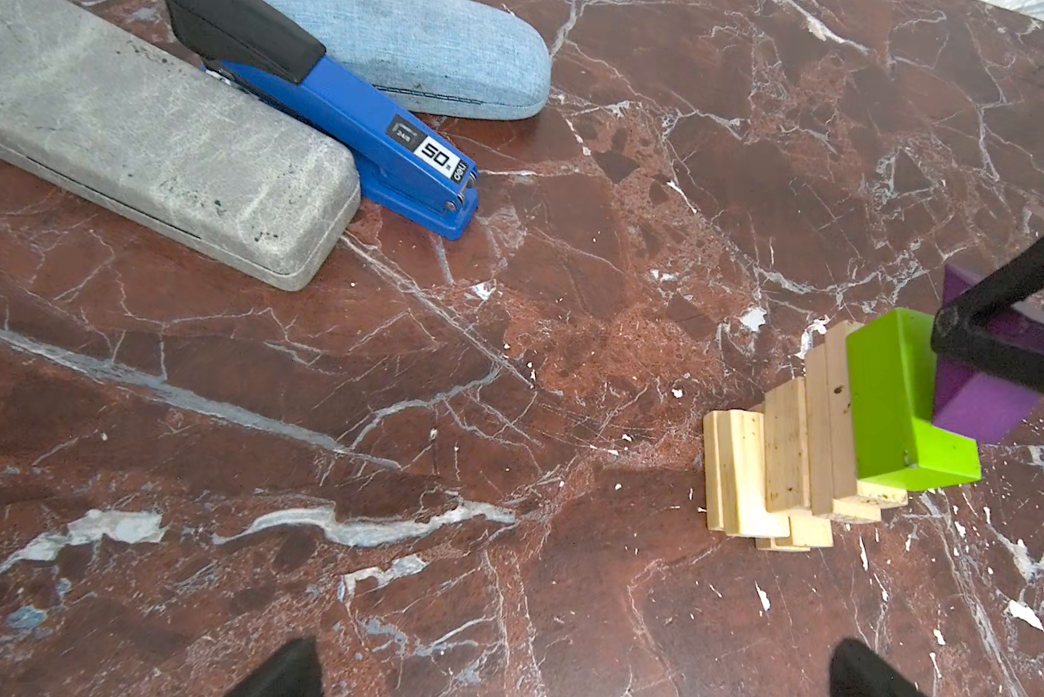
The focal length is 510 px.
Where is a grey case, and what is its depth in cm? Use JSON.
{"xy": [52, 88], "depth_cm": 21.4}
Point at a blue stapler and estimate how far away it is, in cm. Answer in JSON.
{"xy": [416, 175], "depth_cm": 25.3}
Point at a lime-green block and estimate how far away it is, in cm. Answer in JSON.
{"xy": [914, 456], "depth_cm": 18.0}
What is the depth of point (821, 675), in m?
0.269
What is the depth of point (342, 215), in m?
0.256
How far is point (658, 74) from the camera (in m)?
0.371
